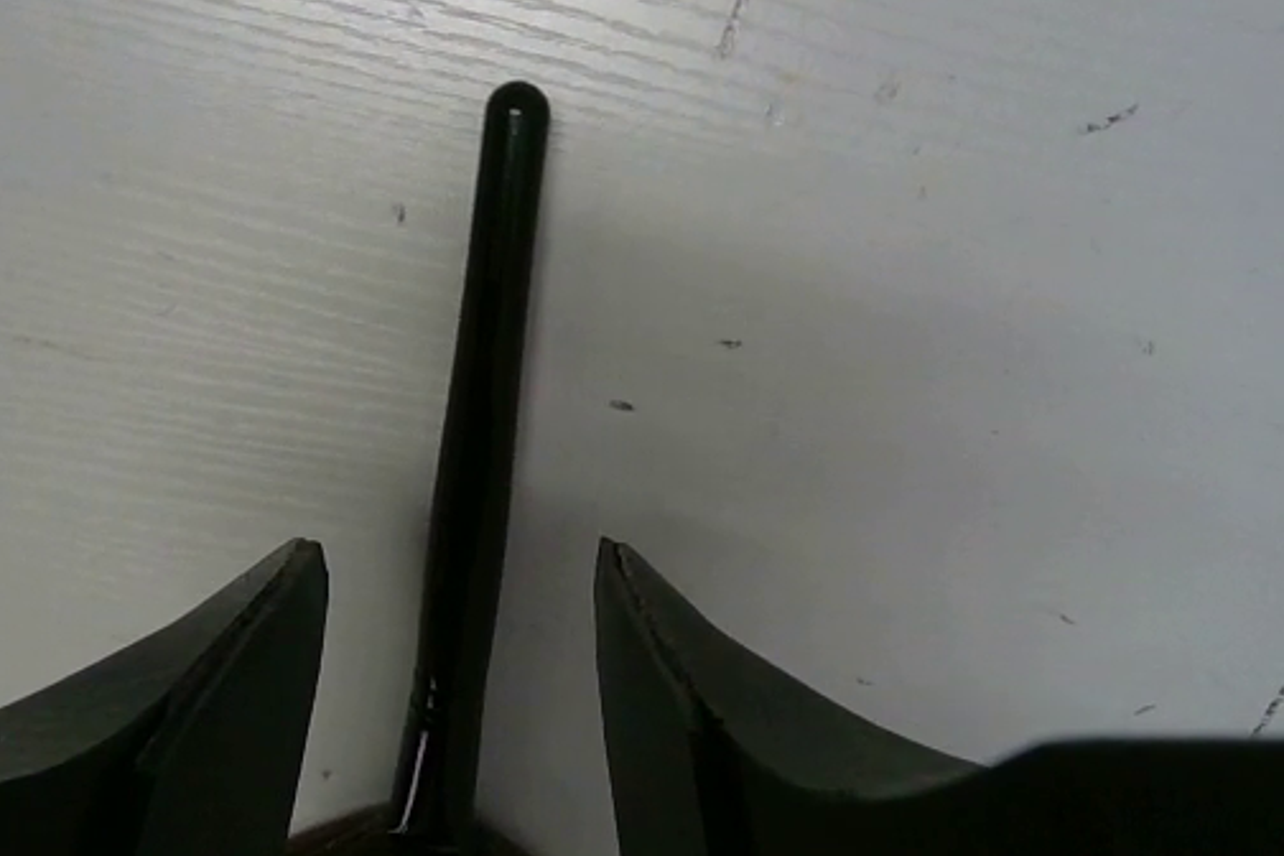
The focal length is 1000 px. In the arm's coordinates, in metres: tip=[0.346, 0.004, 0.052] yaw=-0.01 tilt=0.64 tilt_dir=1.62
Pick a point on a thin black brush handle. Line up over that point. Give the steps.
Thin black brush handle: pixel (434, 796)
Where the gripper would land: (473, 504)
Gap right in the image ~ -0.008 m
Gap up in the image ~ -0.061 m
Image right, in the arm's axes = (cos(yaw), sin(yaw)) = (cos(-0.01), sin(-0.01)) = (1.000, -0.010)
Image up, in the arm's axes = (-sin(yaw), cos(yaw)) = (0.010, 1.000)
Move = gap right * image right + gap up * image up = -0.008 * (1.000, -0.010) + (-0.061) * (0.010, 1.000) = (-0.009, -0.061) m
New position = tip + move = (0.346, 0.004) + (-0.009, -0.061) = (0.337, -0.057) m
Length of the move = sqrt((-0.009)**2 + (-0.061)**2) = 0.062 m
Lined up to begin with (within 0.02 m)? 0.062 >= 0.02, so no
